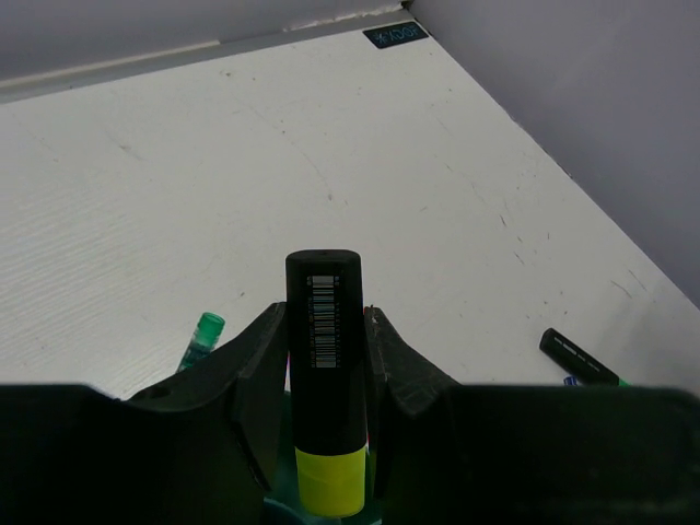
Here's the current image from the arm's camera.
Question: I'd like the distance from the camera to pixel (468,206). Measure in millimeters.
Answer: 439 millimetres

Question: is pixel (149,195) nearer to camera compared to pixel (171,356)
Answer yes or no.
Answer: No

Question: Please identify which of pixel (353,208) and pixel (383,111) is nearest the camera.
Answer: Pixel (353,208)

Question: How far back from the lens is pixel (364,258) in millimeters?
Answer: 359 millimetres

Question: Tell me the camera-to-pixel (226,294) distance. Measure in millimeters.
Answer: 300 millimetres

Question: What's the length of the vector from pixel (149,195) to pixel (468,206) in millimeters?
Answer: 299 millimetres

